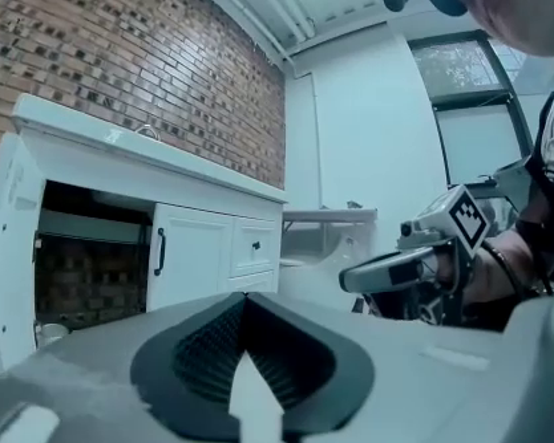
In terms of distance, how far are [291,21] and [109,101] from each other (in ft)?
6.19

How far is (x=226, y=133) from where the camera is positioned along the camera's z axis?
4.044ft

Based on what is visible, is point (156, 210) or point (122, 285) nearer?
point (156, 210)

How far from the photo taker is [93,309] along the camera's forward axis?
2.001 ft

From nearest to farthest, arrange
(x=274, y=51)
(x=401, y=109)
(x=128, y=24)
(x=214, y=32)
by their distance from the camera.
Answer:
(x=128, y=24) < (x=214, y=32) < (x=401, y=109) < (x=274, y=51)

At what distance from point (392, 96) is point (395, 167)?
635mm

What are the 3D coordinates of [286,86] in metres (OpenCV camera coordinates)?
(0.156, -1.485, 1.939)

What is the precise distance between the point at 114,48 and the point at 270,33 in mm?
1534

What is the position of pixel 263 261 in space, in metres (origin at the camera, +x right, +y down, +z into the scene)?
(-0.057, 0.182, 0.905)

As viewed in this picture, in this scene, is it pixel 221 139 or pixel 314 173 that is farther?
pixel 314 173

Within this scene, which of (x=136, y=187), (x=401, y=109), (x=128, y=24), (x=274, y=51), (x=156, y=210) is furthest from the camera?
(x=274, y=51)

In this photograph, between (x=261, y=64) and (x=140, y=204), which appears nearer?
(x=140, y=204)

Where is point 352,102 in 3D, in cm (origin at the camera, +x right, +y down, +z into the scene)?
(73.1, -104.7, 161.9)

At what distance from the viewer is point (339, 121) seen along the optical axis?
168.9 centimetres

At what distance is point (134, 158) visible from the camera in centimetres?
37.9

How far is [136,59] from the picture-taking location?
62.8 centimetres

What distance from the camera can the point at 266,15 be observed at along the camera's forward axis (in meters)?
1.43

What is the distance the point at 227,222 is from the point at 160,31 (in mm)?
1170

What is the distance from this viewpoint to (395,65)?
4.586ft

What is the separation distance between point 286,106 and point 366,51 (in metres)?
1.00

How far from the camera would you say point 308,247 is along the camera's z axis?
1.82 meters

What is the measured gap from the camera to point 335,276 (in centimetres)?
123.9

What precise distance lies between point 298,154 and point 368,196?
76.0cm
